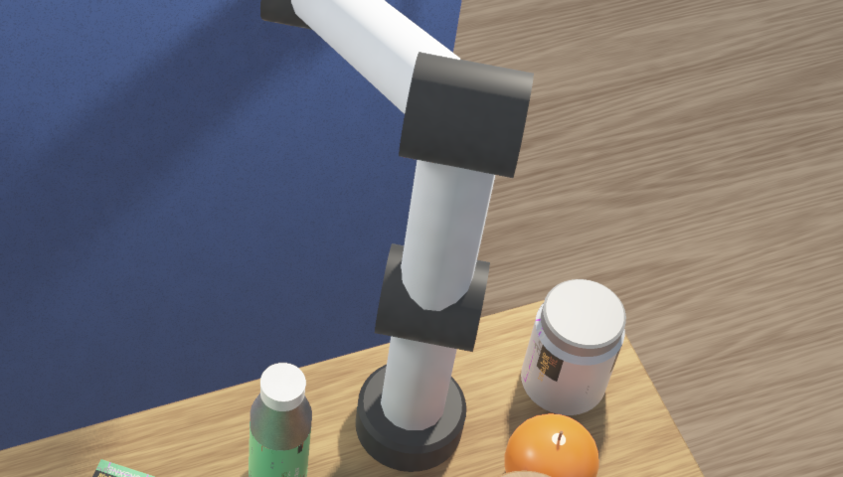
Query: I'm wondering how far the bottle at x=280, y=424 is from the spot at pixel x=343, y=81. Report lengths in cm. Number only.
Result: 50.7
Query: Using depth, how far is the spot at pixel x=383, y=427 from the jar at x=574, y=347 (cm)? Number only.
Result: 15.1
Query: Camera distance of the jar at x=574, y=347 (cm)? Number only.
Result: 114.1
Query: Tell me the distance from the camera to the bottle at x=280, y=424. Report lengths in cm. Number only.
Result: 106.1
